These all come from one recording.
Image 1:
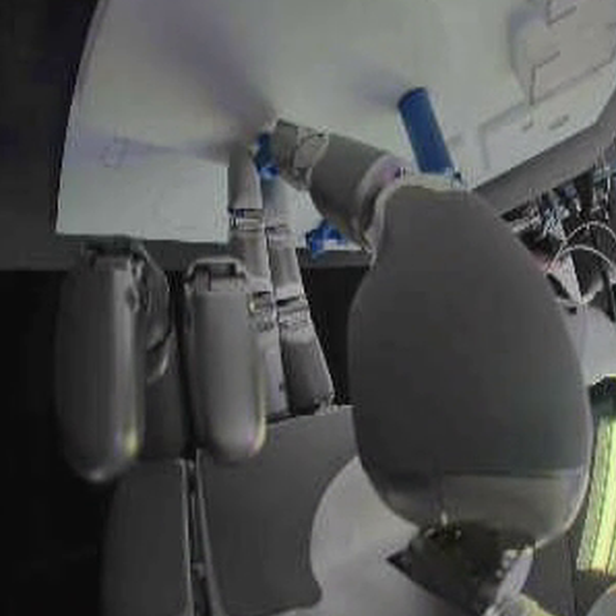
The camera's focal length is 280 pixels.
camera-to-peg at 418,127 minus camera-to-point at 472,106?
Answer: -3.2 centimeters.
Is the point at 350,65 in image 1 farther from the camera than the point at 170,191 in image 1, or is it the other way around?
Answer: The point at 170,191 in image 1.
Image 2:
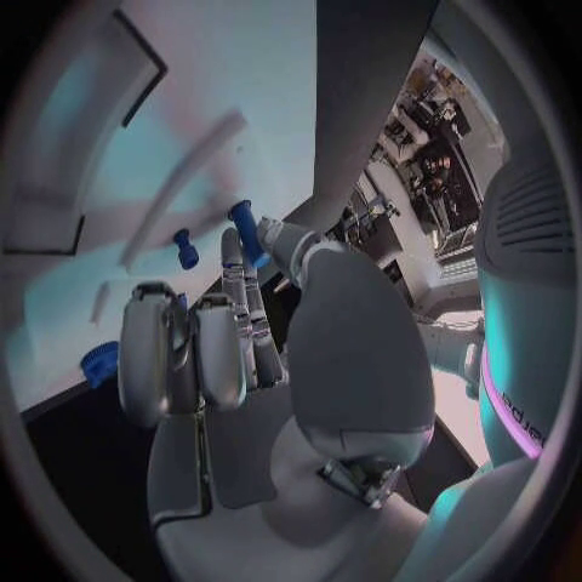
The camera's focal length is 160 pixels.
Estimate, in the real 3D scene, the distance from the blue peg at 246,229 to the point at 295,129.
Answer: 7.0 centimeters.
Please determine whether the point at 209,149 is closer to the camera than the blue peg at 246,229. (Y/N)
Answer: Y.
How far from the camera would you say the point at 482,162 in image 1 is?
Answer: 22.6 centimeters.
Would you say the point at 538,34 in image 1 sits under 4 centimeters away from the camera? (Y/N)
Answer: N.
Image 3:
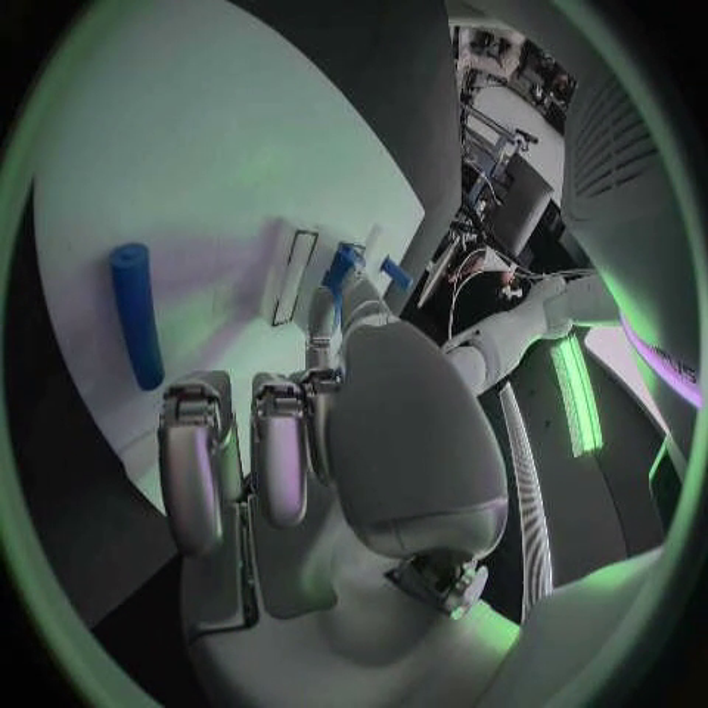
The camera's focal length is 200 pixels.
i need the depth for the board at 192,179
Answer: 4.8 centimeters.
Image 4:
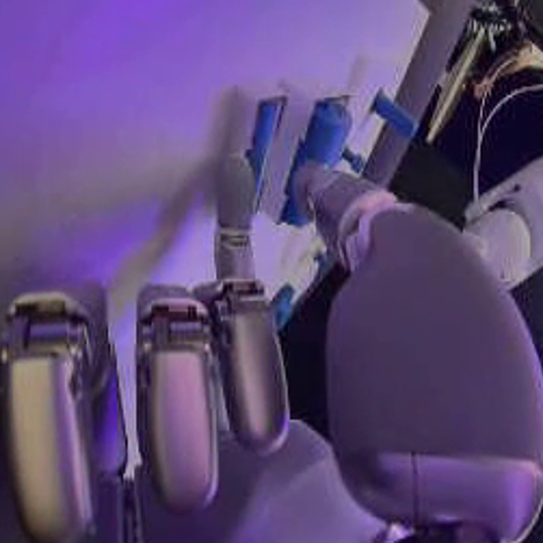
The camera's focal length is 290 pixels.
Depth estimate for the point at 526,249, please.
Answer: 28.0 centimeters.
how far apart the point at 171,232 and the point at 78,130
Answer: 6.1 centimeters.
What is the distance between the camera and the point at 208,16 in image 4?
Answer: 7.8 centimeters.
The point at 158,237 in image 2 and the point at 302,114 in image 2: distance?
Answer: 11.6 centimeters.
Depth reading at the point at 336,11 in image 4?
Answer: 12.4 centimeters.
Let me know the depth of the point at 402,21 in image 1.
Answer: 8.1 centimeters.
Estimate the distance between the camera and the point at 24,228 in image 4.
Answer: 6.7 centimeters.
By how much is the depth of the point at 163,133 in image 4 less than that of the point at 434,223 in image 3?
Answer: 28.3 centimeters.
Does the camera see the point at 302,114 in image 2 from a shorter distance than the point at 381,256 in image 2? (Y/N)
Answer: Y.
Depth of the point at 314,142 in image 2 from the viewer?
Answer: 12.0 centimeters.
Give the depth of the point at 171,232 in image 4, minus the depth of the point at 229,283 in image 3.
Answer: 3.5 centimeters.
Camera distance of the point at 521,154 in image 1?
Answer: 23.5 centimeters.
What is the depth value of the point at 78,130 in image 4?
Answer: 6.7 centimeters.
